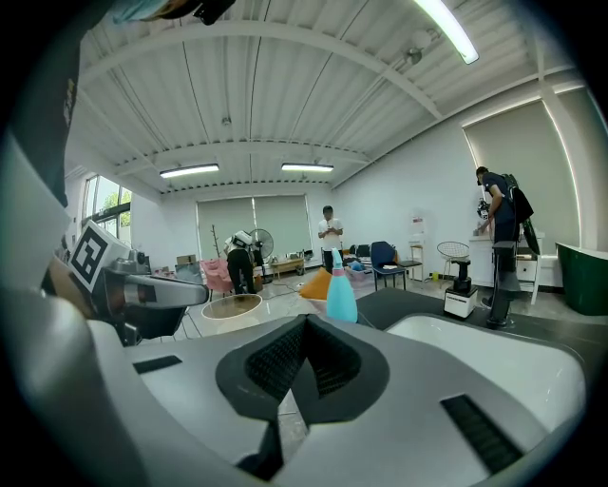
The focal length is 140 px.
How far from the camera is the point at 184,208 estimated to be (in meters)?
3.57

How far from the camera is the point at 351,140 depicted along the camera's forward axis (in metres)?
2.58

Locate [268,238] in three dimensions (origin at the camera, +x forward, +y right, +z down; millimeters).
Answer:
(4029, -1076, -154)

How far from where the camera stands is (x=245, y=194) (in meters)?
4.17

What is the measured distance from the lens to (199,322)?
1.75 meters

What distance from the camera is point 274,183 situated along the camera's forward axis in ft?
14.56

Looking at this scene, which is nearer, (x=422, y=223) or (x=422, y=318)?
(x=422, y=318)

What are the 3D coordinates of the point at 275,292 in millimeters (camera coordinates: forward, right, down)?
(2943, -660, 1046)

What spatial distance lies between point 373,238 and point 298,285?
2339 millimetres

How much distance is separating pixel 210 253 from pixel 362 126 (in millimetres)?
5022

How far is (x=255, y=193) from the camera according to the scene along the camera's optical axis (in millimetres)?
4267

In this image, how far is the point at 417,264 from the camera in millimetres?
1934

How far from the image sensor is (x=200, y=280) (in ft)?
11.38

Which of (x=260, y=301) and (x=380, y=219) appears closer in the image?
(x=260, y=301)

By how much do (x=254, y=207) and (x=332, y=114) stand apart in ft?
11.10

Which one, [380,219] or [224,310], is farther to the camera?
[380,219]

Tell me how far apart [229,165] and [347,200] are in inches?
141.34
